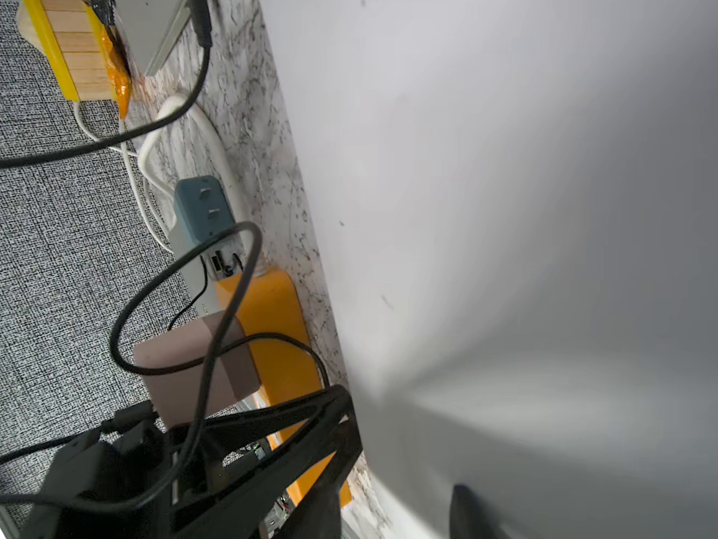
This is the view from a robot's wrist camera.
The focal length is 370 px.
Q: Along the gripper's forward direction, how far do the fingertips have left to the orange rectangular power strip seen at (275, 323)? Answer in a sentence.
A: Projected onto the approach axis, the distance from the fingertips to the orange rectangular power strip seen at (275, 323) comes to 4.2 in.
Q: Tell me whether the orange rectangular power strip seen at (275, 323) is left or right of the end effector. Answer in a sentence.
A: In this image, the orange rectangular power strip seen at (275, 323) sits on the gripper's left.
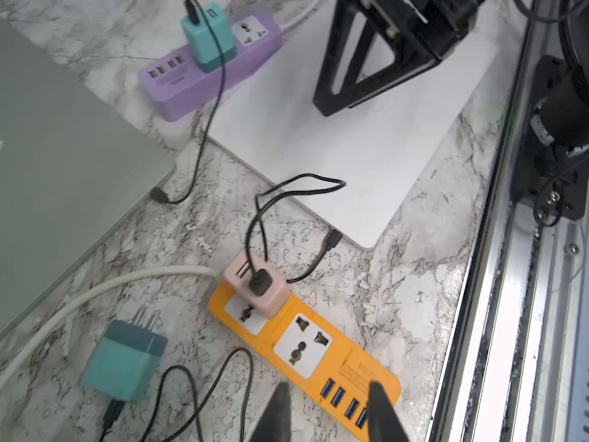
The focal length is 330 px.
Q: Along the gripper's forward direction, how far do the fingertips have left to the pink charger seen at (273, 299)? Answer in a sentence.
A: Projected onto the approach axis, the distance from the fingertips to the pink charger seen at (273, 299) comes to 4.3 in.
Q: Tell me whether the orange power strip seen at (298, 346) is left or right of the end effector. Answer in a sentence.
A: In this image, the orange power strip seen at (298, 346) sits on the gripper's left.
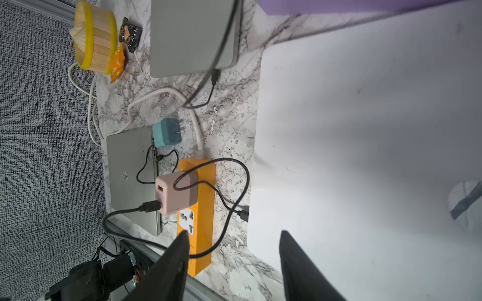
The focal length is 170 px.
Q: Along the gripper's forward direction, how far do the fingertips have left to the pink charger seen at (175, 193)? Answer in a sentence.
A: Projected onto the approach axis, the distance from the fingertips to the pink charger seen at (175, 193) comes to 3.6 in.
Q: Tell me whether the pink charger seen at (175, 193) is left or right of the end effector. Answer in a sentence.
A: In this image, the pink charger seen at (175, 193) sits on the gripper's left.
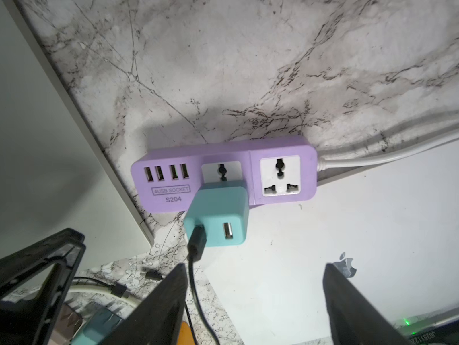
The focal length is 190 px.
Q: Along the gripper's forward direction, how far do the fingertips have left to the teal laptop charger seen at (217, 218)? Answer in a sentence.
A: Projected onto the approach axis, the distance from the fingertips to the teal laptop charger seen at (217, 218) comes to 1.4 in.
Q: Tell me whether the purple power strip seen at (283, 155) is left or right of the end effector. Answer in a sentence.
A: In this image, the purple power strip seen at (283, 155) sits on the gripper's right.
